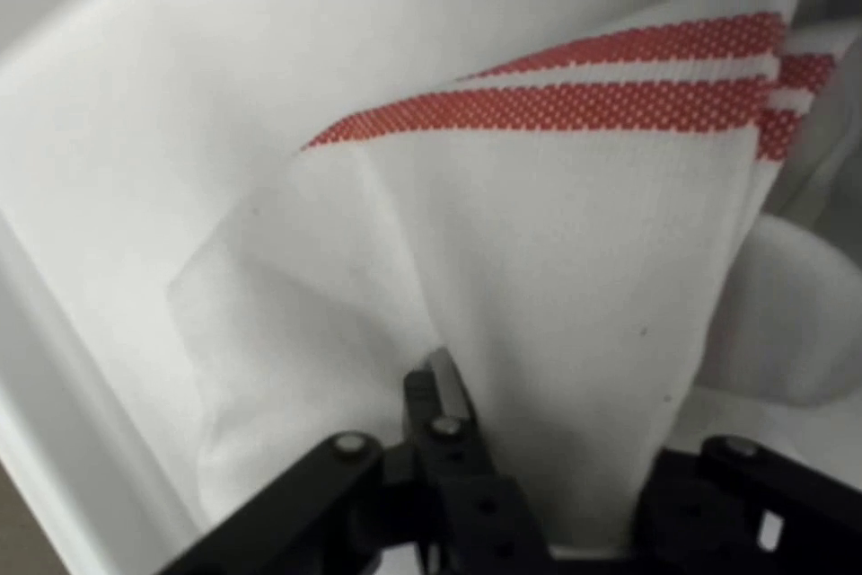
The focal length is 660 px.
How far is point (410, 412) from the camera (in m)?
0.139
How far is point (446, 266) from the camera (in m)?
0.146
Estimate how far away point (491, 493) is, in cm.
10.1
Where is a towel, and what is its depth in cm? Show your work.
Pixel: (516, 221)
Opposite edges: (541, 50), (575, 545)
Apparent span = sqrt((575 - 541)^2 + (545 - 50)^2) = 496 px
True span ≈ 10.4 cm
Distance = focal length * true span / apparent span = 660 * 10.4 / 496 = 13.8 cm
